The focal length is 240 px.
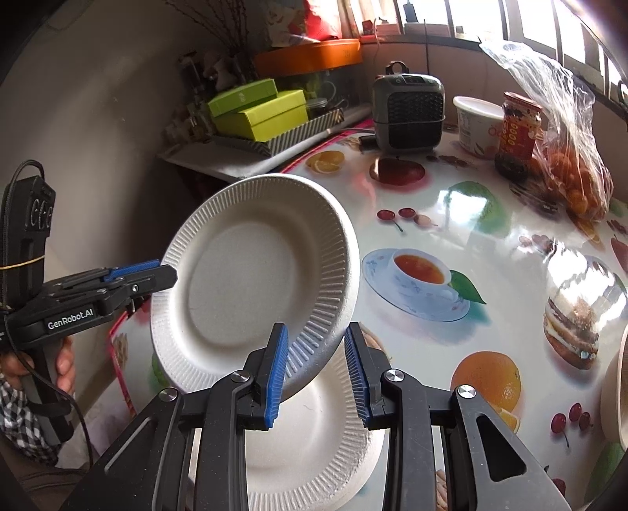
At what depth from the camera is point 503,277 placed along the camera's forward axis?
0.589ft

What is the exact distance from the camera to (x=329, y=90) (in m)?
0.504

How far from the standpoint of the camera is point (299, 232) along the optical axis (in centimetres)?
15.9

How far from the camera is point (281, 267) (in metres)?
0.157

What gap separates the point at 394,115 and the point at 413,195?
0.127 meters

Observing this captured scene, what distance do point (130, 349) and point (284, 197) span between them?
0.265 m

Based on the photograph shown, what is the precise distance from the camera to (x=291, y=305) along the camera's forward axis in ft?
0.466

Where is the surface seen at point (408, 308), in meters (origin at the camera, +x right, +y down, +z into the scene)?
(0.079, 0.034, 0.189)

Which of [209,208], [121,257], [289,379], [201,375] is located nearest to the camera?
[289,379]

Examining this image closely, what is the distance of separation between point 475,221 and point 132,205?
113.5 cm

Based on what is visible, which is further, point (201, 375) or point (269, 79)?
point (269, 79)

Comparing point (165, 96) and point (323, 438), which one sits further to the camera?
point (165, 96)

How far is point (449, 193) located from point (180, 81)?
3.517ft

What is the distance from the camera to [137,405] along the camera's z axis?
0.176 meters

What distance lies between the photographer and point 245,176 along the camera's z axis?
0.418 meters

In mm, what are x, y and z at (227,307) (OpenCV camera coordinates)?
(-60, 28, 159)

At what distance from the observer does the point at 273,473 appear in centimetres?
12.6
